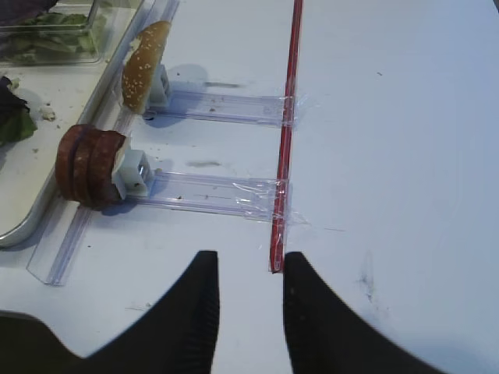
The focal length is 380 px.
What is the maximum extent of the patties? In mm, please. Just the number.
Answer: 65
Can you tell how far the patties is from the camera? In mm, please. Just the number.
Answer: 288
